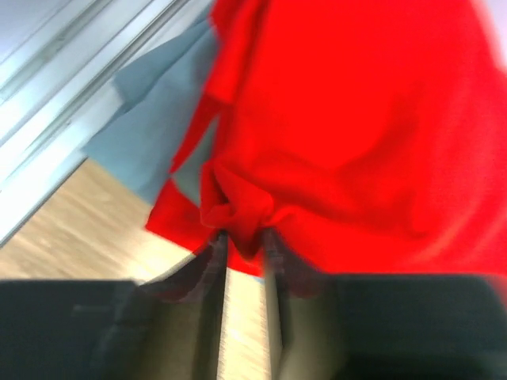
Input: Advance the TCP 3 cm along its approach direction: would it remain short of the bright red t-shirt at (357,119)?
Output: Yep.
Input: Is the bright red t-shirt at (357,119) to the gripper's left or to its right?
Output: Right.
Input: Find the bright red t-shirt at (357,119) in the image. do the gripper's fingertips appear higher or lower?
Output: Lower.
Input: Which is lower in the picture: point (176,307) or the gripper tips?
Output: Point (176,307).
